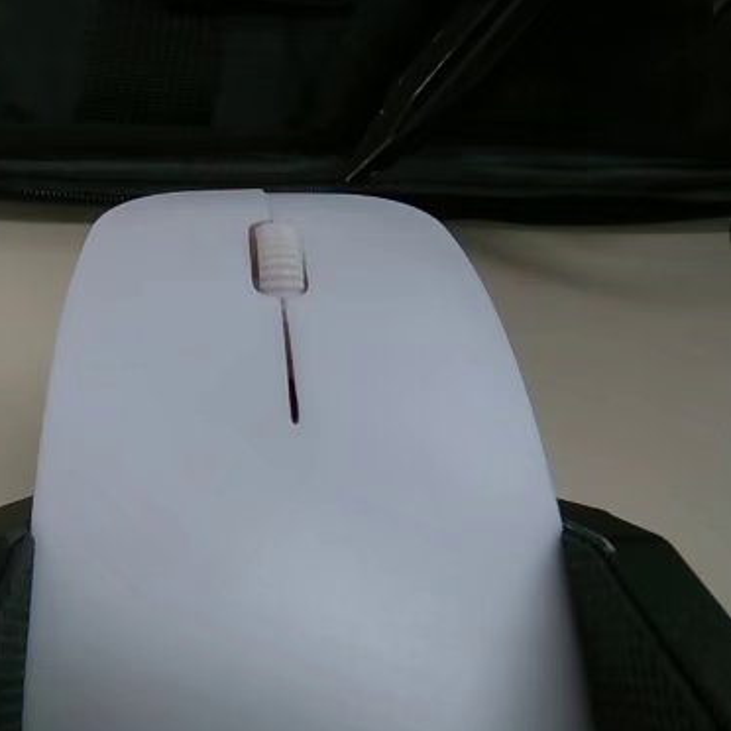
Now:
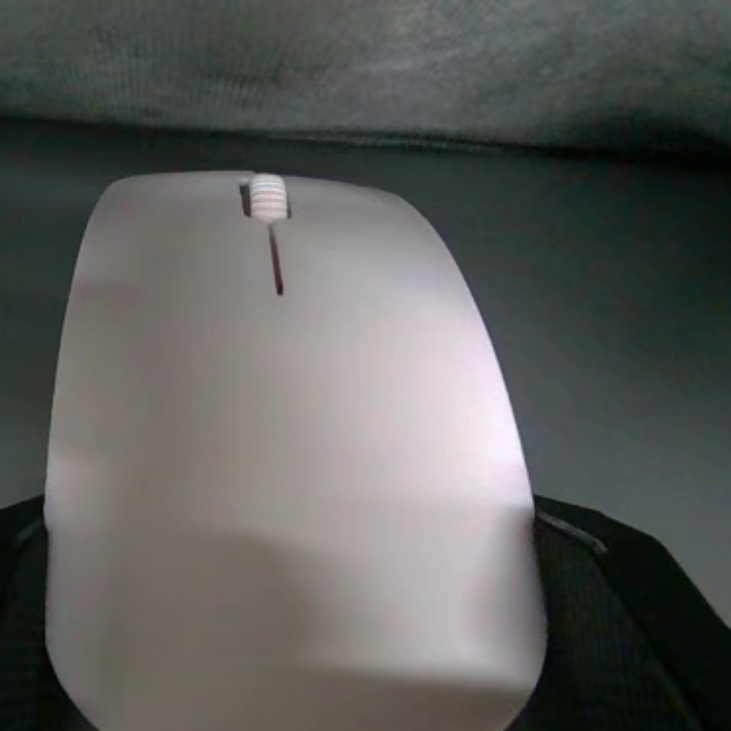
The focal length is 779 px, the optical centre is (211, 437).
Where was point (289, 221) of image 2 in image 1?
moved
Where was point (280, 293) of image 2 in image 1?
moved
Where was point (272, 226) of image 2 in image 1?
moved
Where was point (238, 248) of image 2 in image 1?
moved
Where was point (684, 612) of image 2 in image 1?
on the gripper
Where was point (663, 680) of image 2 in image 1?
on the gripper
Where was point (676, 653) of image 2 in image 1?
on the gripper
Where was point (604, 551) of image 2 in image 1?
on the gripper
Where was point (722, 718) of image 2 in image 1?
on the gripper
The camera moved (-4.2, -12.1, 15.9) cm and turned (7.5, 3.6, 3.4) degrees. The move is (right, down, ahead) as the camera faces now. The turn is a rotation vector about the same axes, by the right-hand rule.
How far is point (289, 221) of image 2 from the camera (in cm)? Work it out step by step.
In image 1: it moved, so can't triangulate
Depth ≈ 12.0 cm
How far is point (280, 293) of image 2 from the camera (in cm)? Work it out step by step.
In image 1: it moved, so can't triangulate
Depth ≈ 10.8 cm
